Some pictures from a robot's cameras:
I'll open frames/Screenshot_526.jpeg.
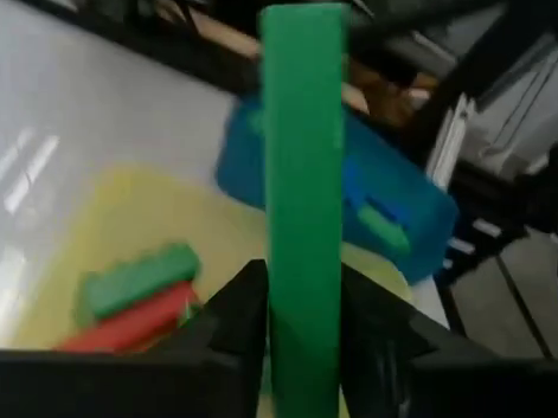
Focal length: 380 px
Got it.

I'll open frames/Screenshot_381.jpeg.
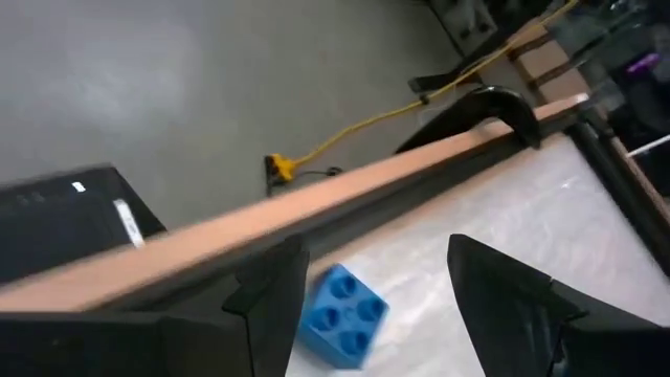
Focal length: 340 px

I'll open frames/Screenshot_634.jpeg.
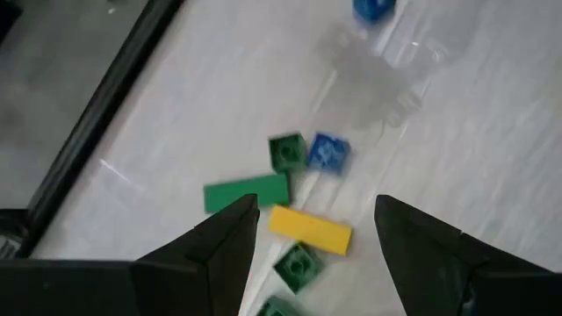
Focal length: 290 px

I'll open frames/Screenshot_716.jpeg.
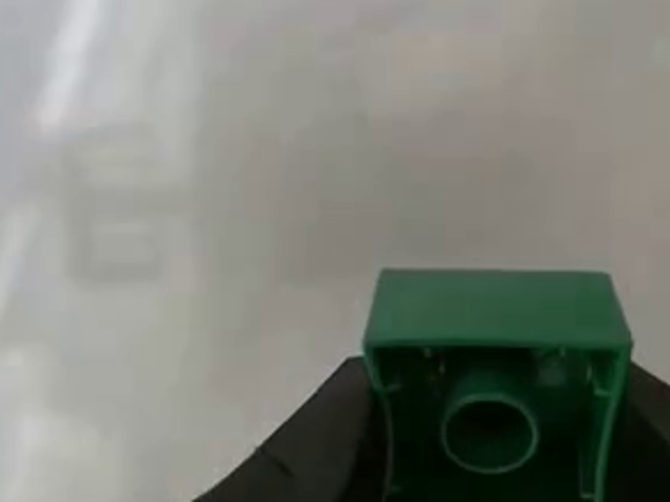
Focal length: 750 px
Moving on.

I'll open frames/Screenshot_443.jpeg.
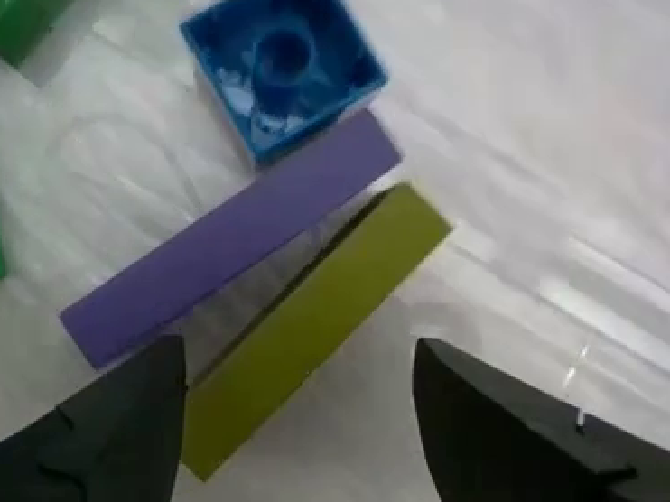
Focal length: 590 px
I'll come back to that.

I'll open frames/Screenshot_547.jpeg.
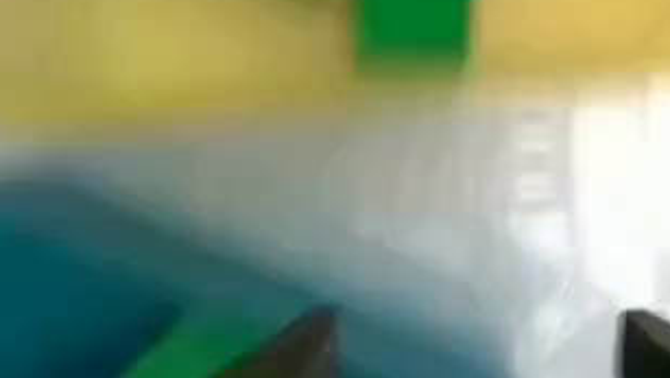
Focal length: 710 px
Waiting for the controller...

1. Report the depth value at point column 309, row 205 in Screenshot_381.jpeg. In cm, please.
17.0
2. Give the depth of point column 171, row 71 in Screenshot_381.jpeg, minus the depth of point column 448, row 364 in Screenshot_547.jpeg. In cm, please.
94.3
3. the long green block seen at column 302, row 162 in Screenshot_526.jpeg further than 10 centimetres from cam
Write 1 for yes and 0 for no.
0
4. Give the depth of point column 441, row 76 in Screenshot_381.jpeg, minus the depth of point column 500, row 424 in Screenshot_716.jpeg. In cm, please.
193.1
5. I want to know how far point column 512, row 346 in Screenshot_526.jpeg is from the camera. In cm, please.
170.4
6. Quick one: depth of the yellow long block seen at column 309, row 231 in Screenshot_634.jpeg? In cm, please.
25.9
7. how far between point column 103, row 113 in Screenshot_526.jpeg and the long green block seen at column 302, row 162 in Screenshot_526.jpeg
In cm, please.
28.1
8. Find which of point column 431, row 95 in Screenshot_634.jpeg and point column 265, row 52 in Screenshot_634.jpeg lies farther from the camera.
point column 265, row 52 in Screenshot_634.jpeg
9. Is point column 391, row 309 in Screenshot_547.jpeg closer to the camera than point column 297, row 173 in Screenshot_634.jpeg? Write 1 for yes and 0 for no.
1
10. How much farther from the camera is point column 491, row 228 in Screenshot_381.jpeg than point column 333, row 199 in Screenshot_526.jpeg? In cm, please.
17.9
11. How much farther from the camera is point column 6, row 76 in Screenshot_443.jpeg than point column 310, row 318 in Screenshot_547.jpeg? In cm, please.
3.5
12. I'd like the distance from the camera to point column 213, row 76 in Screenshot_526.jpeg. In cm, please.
39.7
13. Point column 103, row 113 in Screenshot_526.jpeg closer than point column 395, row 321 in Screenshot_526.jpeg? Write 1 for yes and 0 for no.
0
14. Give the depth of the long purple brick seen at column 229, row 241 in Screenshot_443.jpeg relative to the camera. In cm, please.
12.0
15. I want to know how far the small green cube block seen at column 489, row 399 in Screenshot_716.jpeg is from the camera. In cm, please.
8.7
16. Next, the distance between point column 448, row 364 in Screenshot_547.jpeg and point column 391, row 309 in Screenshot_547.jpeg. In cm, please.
2.8
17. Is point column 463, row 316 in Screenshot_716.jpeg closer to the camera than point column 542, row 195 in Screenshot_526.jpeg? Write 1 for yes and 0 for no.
1
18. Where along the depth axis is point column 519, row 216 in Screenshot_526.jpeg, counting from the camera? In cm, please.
54.6
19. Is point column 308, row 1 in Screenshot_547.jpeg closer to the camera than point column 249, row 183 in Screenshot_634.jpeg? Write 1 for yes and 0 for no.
1
